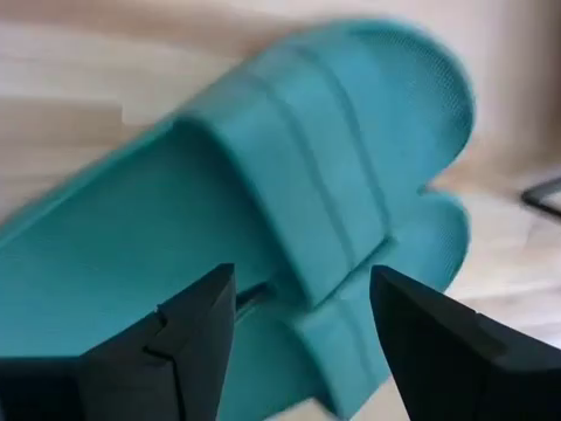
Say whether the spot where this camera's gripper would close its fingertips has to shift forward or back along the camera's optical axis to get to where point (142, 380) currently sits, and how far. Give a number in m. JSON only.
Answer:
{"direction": "back", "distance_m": 0.063}

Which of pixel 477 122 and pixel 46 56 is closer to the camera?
pixel 46 56

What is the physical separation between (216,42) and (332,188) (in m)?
0.086

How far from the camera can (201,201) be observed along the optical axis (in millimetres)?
194

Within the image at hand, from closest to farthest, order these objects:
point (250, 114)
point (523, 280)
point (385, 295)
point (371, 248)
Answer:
point (385, 295) → point (250, 114) → point (371, 248) → point (523, 280)

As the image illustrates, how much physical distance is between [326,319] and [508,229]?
0.641ft

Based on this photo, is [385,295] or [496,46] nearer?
[385,295]

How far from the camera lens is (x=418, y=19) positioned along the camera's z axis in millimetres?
202

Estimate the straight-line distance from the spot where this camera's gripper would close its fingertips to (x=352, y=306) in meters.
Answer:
0.094

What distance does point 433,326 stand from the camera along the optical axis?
73 millimetres

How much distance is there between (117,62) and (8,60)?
0.136 feet

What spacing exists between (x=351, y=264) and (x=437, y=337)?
114 millimetres

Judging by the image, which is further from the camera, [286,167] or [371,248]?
[371,248]

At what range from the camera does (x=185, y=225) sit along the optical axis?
19.9 cm

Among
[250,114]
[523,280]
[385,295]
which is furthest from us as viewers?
[523,280]

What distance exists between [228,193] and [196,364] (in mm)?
129

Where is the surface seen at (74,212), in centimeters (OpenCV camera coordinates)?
(-10.0, 0.1, 17.9)

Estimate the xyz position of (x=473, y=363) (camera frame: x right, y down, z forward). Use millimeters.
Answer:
(31, 24, 61)

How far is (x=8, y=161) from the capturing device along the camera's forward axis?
16.4 cm

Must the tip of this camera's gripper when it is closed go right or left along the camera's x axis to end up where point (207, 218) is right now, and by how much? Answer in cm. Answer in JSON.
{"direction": "left", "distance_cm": 4.6}

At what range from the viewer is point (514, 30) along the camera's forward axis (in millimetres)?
226

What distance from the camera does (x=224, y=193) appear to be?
0.630ft

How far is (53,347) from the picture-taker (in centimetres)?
20.4

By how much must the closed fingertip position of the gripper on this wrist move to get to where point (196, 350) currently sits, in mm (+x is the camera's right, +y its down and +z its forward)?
(-22, 5, -41)

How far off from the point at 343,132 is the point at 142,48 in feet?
0.311

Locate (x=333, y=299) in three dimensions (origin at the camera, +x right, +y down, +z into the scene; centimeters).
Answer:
(2.6, 4.5, 18.9)

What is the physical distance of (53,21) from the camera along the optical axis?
0.149m
